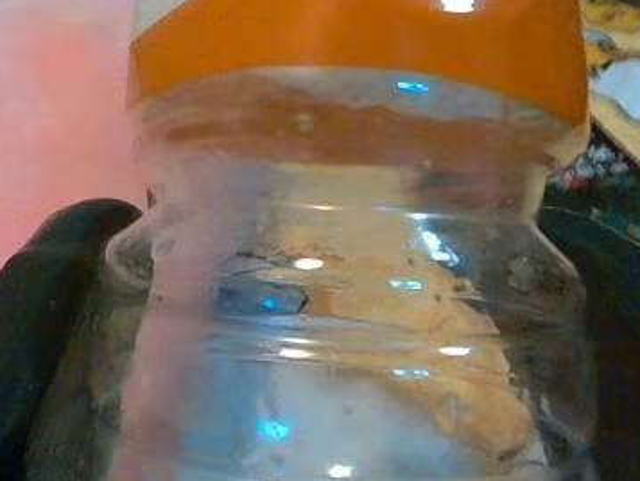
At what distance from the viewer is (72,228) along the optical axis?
0.084 meters

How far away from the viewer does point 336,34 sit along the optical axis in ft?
0.215

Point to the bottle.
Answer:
(355, 185)

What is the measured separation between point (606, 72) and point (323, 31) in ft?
2.132

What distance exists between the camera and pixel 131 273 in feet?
0.252

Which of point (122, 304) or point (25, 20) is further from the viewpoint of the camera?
point (25, 20)

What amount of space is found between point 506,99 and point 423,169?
0.010 meters

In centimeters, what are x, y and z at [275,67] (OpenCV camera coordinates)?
(-0.4, -1.6, 6.7)

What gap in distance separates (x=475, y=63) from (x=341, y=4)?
14mm

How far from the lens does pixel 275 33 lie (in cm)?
6.7

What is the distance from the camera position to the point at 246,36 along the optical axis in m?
0.068

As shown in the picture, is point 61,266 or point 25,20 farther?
point 25,20

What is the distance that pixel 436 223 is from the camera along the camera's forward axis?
0.241 ft

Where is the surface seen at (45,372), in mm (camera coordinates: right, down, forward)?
(-24, 12, 63)

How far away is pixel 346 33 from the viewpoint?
66 mm

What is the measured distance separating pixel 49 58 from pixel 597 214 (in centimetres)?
31.0

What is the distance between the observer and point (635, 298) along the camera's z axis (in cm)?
7.4
